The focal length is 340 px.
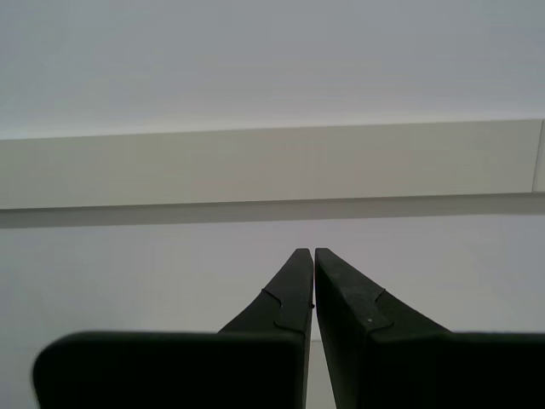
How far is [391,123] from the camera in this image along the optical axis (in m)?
0.511

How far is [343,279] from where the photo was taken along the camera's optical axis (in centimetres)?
8.0

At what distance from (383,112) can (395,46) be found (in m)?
0.096

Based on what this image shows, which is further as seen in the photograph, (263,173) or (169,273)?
(169,273)

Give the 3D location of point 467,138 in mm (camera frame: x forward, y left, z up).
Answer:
(515, -294, 107)

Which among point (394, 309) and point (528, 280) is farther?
point (528, 280)

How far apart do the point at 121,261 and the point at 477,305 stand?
65.8 cm

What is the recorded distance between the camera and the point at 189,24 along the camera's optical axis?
482 millimetres

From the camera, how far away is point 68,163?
0.494m

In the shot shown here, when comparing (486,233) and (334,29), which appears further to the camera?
(486,233)

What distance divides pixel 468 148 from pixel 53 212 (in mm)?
675

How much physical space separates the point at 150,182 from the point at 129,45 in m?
0.202

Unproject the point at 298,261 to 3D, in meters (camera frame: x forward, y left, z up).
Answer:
(0.093, -0.005, -0.015)

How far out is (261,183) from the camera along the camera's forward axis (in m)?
0.516

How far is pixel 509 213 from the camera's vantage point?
0.585 meters

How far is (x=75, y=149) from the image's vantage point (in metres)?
0.489

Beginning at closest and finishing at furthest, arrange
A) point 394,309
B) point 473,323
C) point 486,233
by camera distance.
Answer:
point 394,309 < point 486,233 < point 473,323

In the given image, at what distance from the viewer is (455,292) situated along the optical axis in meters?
0.621

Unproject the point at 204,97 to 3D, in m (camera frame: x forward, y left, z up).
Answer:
(0.507, 0.113, 0.167)

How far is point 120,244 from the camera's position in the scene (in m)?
0.562

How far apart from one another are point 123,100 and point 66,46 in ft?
0.345

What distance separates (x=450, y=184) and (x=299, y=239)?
26.0 cm

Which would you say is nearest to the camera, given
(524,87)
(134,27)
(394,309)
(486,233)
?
(394,309)
